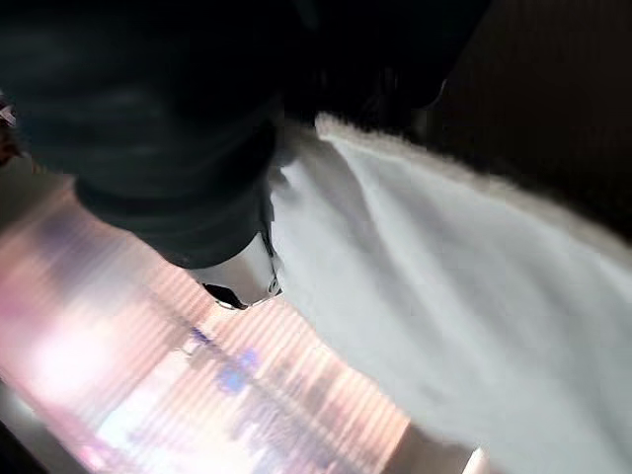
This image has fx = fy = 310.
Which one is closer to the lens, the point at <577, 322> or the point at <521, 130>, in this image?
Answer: The point at <577, 322>.
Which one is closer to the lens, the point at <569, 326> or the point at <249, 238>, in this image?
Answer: The point at <569, 326>.
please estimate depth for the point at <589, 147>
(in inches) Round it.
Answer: 3 inches.
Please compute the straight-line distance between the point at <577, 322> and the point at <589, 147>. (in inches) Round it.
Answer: 2 inches.
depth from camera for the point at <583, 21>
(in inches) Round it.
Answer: 3 inches.
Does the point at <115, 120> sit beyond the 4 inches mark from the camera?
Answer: No.
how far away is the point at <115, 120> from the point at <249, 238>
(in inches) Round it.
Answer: 2 inches.
